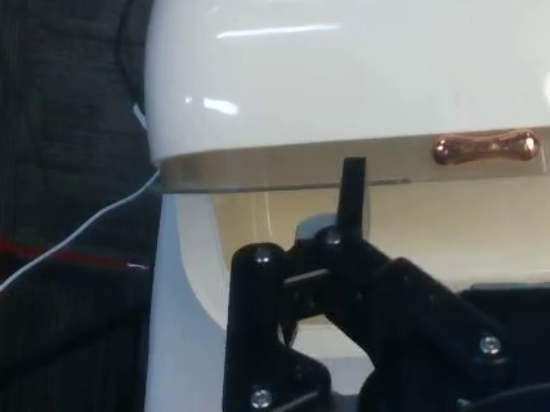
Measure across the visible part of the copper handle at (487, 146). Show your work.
Actual size: about 4.3 cm
Endpoints: (433, 150), (538, 144)
Size in pixels = sqrt((538 - 433)^2 + (150 - 144)^2) = 105 px
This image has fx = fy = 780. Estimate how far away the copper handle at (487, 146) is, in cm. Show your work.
Distance = focal length * actual size / size in pixels = 780 * 4.3 / 105 = 31.9 cm
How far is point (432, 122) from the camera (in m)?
0.317
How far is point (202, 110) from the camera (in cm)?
32.8
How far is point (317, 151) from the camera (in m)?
0.324
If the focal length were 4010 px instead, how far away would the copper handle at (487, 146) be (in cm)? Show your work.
Distance = focal length * actual size / size in pixels = 4010 * 4.3 / 105 = 164.2 cm
